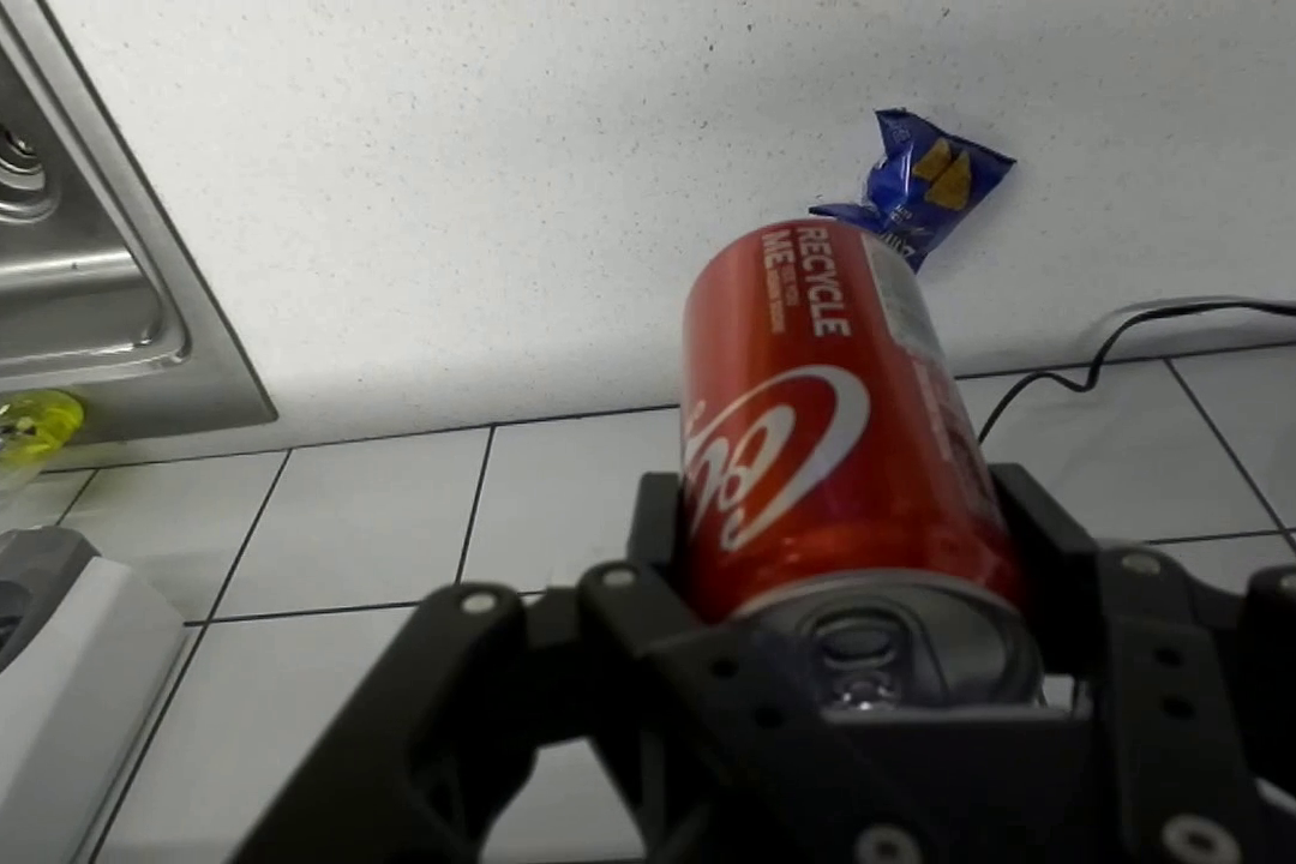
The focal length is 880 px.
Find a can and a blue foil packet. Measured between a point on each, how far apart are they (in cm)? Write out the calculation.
Can: at (850, 550), depth ≈ 11.8 cm
Blue foil packet: at (935, 175), depth ≈ 58.2 cm
Offset in the image plane ≈ 24.0 cm
Depth offset = 58.2 - 11.8 = 46.4 cm
Straight-line distance = √(offset in the image plane² + depth offset²) = √(24.0² + 46.4²) = 52.2 cm
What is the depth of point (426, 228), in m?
0.689
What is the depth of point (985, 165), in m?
0.606
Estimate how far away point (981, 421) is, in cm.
72.9
